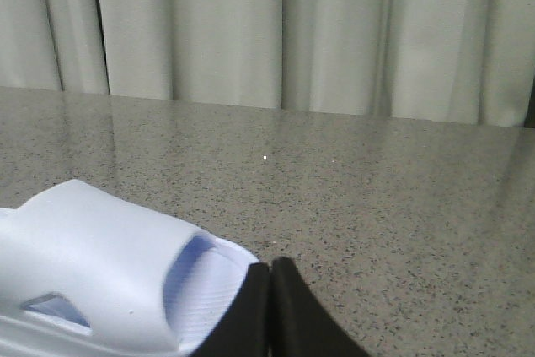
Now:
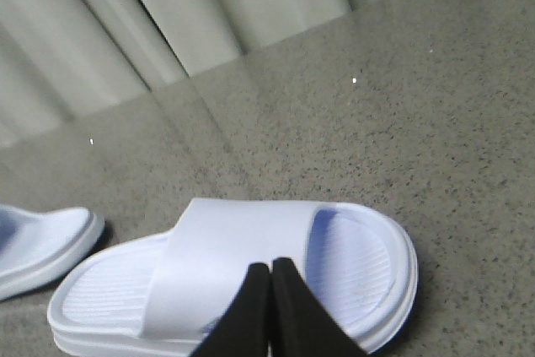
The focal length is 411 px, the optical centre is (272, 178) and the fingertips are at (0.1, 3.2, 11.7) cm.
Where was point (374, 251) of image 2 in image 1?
[236, 287]
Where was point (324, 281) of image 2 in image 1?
[178, 303]
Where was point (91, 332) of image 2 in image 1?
out of view
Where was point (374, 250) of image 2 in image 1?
[236, 286]
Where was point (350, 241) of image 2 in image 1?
[215, 275]
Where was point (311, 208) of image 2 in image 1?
[189, 230]
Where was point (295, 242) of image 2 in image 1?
[162, 257]
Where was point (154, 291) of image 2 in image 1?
out of view
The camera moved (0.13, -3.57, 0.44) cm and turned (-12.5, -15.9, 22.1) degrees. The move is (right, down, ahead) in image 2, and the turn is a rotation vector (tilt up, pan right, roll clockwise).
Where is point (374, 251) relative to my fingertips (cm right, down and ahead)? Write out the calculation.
In image 1: (236, 287)
Lens distortion: small
Corrected for the turn = (236, 287) rotated by (12.5, 15.9, -22.1) degrees = (375, 182)
Shift in y = 182 - 251 = -69 px
Pixels from centre = 182 - 178 = 4 px
Depth = (focal length × move down - pixels from centre × move ahead) / shift = (411 × (-3.57) - 4 × 0.44) / (-69) = (-1467.27 - 1.76) / (-69) = -1469.03 / (-69) = 21.3 cm
Right of the camera = (x - centre x) × depth / focal length = (374 - 272) × 21.3 / 411 = 5.3 cm
Down from the camera = (y - centre y) × depth / focal length = (251 - 178) × 21.3 / 411 = 3.8 cm
From the fingertips = (right, down, depth) - fingertips = (5.3, 3.8, 21.3) - (0.1, 3.2, 11.7) = (5.2, 0.6, 9.6) cm
Between the fingers? no
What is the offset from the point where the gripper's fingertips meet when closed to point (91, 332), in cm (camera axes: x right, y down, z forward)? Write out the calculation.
In image 1: out of view, so can't triangulate
Depth by eye ≈ 24.1 cm
Right of the camera ≈ -10.5 cm
Down from the camera ≈ 8.9 cm
From the fingertips = (right, down, depth) - fingertips = (-10.5, 8.9, 24.1) - (0.1, 3.2, 11.7) = (-10.6, 5.7, 12.4) cm
Between the fingers? no
